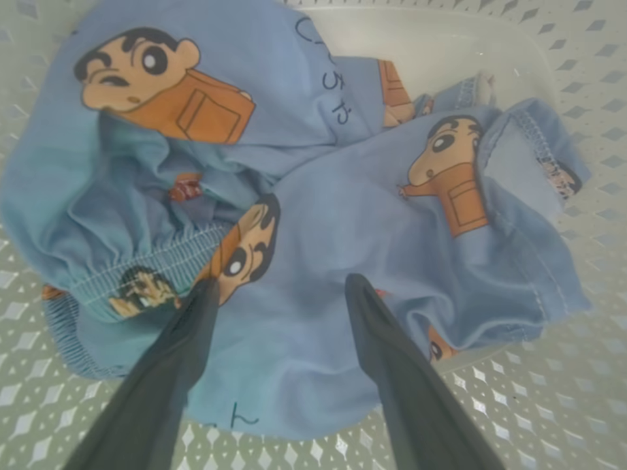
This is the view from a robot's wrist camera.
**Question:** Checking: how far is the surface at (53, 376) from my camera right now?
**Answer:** 120 mm

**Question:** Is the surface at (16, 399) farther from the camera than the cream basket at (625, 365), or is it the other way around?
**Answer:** the cream basket at (625, 365)

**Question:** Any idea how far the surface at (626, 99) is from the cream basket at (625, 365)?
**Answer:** 105 mm

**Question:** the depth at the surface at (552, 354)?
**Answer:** 154 mm

